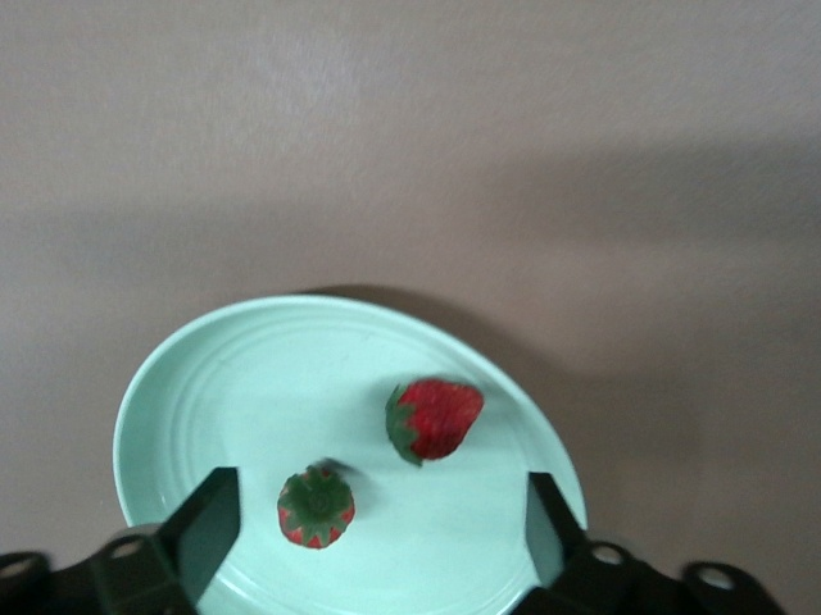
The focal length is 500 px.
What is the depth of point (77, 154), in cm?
19.5
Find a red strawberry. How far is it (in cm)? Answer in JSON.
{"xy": [431, 413], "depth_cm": 17.7}
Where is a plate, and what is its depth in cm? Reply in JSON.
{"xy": [272, 385], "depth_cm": 21.1}
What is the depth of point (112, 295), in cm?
21.4
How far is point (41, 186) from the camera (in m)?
0.202
